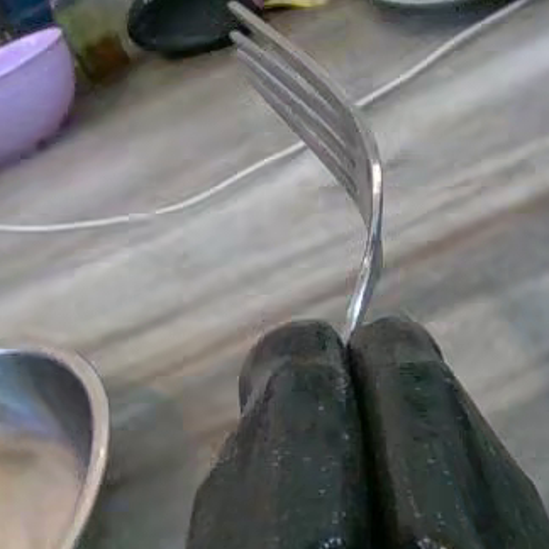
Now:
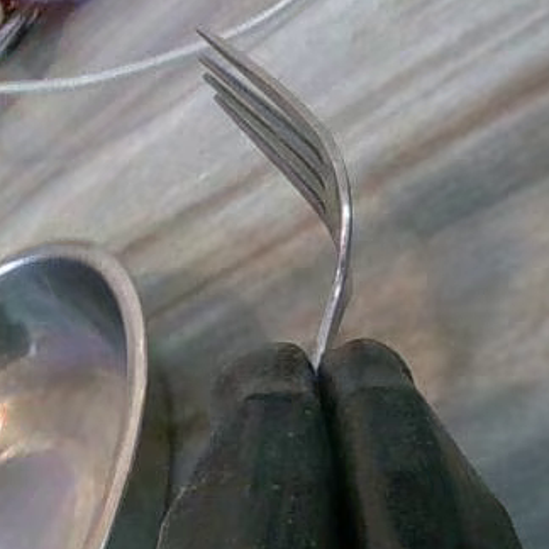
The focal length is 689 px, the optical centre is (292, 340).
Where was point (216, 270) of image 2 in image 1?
[141, 377]
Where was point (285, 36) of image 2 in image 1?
[198, 222]
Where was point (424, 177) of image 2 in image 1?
[304, 323]
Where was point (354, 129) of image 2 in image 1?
[254, 290]
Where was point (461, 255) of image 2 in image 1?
hidden
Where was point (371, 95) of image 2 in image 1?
[267, 269]
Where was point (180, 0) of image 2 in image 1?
[103, 182]
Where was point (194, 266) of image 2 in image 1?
[121, 374]
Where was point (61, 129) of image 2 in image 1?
out of view
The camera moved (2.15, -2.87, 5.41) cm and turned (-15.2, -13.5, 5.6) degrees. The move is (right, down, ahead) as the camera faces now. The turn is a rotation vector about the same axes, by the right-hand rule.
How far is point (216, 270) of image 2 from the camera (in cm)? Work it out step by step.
In image 1: (141, 377)
Lens distortion: small
Without the rotation = (141, 377) rotated by (15.2, 13.5, -5.6) degrees = (300, 199)
Disparity in x = 300 - 216 = 84 px
Pixels from centre = 300 - 292 = 8 px
Depth = (focal length * move right - pixels from centre * move ahead) / disparity = (689 * 2.15 - 8 * 5.41) / 84 = (1481.35 - 43.28) / 84 = 1438.07 / 84 = 17.1 cm
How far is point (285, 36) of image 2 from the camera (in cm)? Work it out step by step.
In image 1: (198, 222)
Lens distortion: small
Without the rotation = (198, 222) rotated by (15.2, 13.5, -5.6) degrees = (339, 24)
Disparity in x = 339 - 285 = 54 px
Pixels from centre = 339 - 292 = 47 px
Depth = (focal length * move right - pixels from centre * move ahead) / disparity = (689 * 2.15 - 47 * 5.41) / 54 = (1481.35 - 254.27) / 54 = 1227.08 / 54 = 22.7 cm
